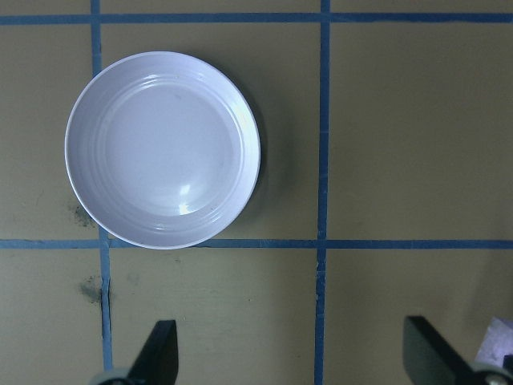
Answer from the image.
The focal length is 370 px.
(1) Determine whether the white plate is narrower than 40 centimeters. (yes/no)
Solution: Yes
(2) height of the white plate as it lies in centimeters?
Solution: 2.5
